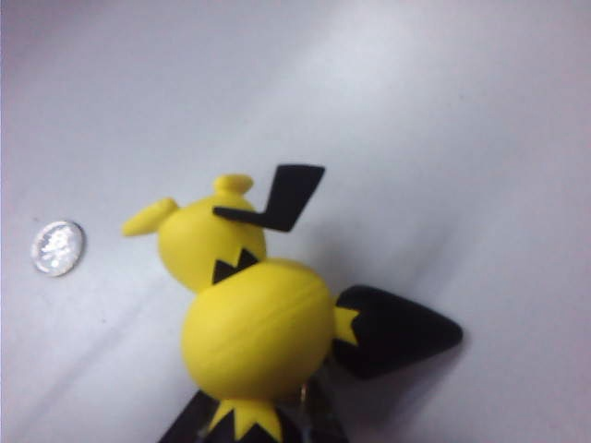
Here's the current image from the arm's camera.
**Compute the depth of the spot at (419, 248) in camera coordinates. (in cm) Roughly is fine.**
11 cm

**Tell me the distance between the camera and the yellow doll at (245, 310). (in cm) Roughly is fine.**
8 cm

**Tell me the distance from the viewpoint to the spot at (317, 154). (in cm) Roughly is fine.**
12 cm

